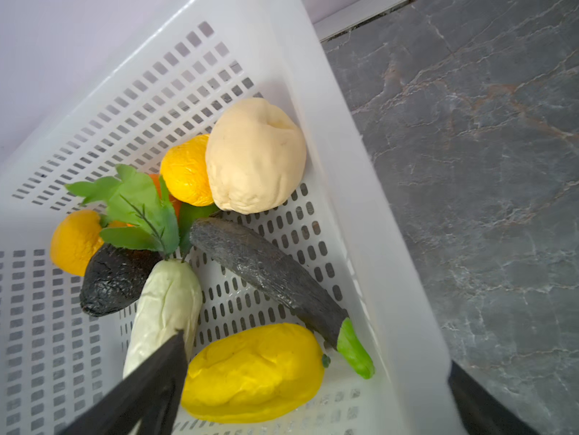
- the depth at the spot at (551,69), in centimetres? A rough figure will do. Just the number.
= 14
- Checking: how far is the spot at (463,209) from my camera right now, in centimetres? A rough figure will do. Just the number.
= 16
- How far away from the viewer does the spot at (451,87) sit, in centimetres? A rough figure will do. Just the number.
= 17
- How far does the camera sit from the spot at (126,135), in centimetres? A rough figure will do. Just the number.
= 21
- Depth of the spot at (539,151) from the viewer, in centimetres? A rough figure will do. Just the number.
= 14
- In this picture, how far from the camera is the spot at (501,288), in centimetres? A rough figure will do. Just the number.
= 15
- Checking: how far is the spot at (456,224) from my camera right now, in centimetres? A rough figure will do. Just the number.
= 16
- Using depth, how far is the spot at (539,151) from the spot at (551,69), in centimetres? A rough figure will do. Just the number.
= 5
